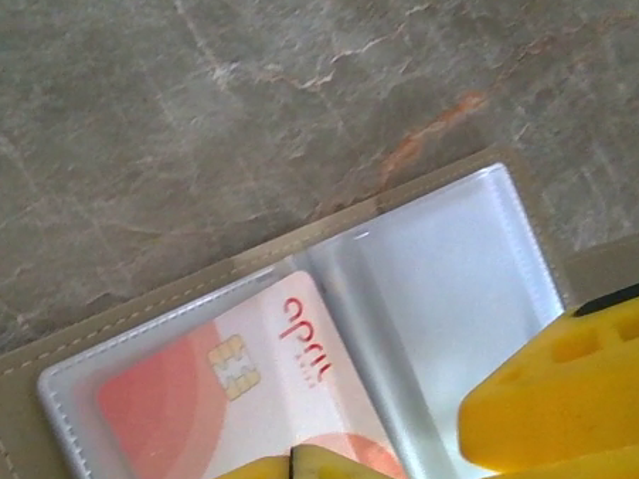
distance the spot at pixel (418, 461) and the spot at pixel (264, 114)
In m, please. Leave out the unit. Answer: 0.094
For this image, determine the depth of the spot at pixel (142, 87). In m, please. Leave out the unit. Answer: 0.122
Checking: how far is the spot at pixel (217, 27) from my camera right now? In m, please. Leave out the unit. Answer: 0.135
For this photo, is the spot at pixel (563, 339) or the spot at pixel (516, 294) closer to the camera? Answer: spot at pixel (563, 339)
Is the spot at pixel (415, 306) less than 0.082 m out from the lens? Answer: no
